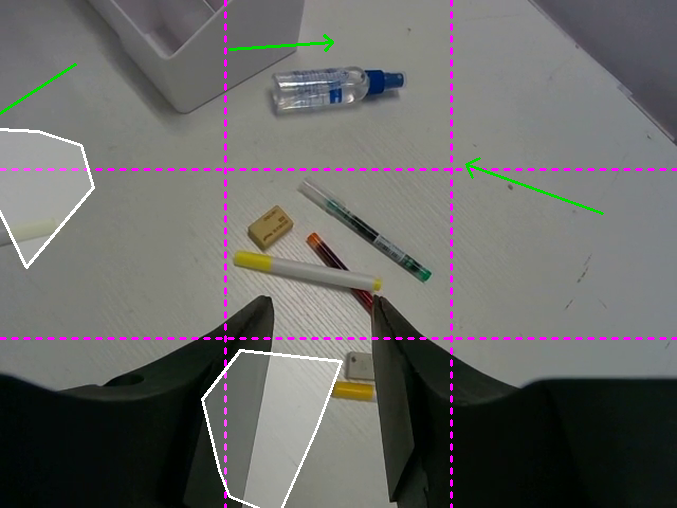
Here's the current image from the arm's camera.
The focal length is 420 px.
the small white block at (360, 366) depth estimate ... 33.2 cm.
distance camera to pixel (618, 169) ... 45.4 cm.
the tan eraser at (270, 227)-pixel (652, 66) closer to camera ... The tan eraser at (270, 227).
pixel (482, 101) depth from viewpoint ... 44.6 cm.
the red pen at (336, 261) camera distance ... 35.8 cm.
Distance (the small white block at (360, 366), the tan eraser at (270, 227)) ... 13.7 cm.
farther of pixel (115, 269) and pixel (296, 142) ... Pixel (296, 142).
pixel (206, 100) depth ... 38.0 cm.
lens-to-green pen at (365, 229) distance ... 37.0 cm.
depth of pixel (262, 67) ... 40.0 cm.
